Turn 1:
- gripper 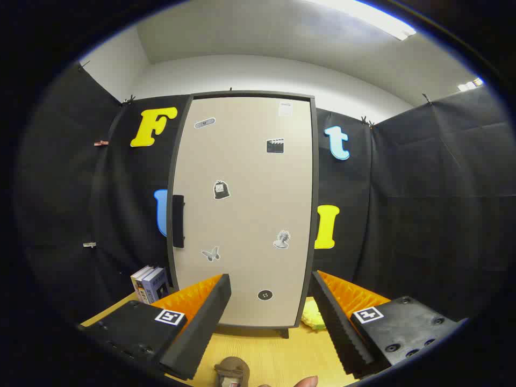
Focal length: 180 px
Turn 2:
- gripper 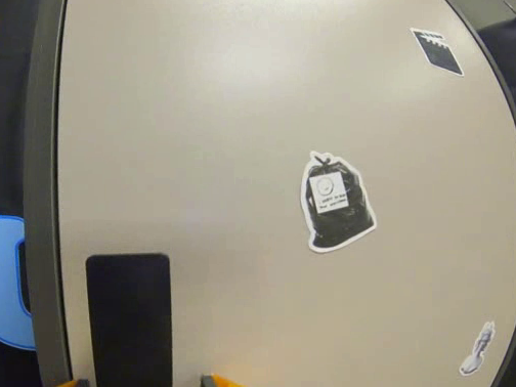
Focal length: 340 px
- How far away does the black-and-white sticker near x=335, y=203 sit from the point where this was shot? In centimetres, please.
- About 17.1 centimetres.
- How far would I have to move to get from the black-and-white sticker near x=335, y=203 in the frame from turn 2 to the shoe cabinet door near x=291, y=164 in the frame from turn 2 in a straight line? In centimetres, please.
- About 3.2 centimetres.
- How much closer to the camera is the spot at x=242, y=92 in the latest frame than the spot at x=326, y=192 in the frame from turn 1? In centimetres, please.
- 88.3 centimetres.
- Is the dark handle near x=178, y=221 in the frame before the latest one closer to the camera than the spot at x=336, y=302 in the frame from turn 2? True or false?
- False.
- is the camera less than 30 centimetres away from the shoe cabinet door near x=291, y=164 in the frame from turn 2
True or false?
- True.
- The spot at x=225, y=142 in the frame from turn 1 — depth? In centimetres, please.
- About 44.1 centimetres.
